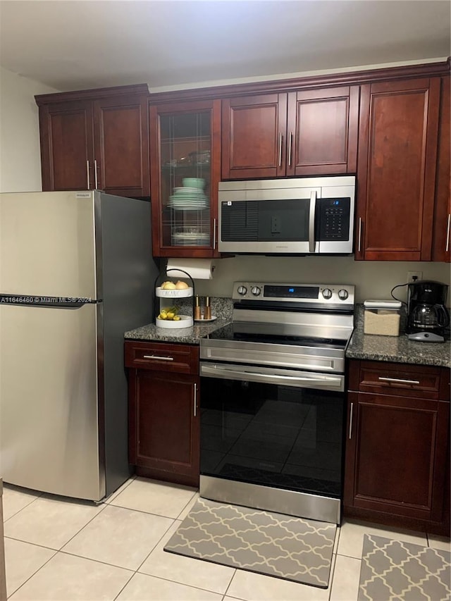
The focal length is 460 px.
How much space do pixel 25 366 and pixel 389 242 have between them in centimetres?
210

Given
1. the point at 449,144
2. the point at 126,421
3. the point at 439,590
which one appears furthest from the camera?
the point at 126,421

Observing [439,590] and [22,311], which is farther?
[22,311]

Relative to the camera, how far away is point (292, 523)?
2.36 metres

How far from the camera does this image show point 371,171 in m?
2.44

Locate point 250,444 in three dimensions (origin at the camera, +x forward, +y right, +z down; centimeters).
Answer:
(245, 13, 77)

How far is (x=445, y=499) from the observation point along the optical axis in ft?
7.10

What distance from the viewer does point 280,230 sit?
2.58 meters

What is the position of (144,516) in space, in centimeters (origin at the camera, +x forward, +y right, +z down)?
(243, -43, 114)

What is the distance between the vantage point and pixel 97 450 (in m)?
2.49

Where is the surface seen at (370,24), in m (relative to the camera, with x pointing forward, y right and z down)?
(2.17, 0.68, -1.30)

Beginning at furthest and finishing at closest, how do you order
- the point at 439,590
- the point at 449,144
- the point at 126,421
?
the point at 126,421
the point at 449,144
the point at 439,590

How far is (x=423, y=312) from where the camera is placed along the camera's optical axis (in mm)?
2496

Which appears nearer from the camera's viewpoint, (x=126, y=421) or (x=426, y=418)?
(x=426, y=418)

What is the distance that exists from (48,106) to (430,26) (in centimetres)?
226

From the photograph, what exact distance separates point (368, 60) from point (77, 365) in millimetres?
2348

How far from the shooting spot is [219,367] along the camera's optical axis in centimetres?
247

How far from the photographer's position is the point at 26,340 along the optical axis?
2525 millimetres

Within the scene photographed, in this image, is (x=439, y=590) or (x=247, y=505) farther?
(x=247, y=505)

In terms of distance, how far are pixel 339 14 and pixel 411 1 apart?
0.99 feet

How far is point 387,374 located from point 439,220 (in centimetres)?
85

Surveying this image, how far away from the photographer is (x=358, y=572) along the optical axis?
79.5 inches

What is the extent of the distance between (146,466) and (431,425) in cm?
160
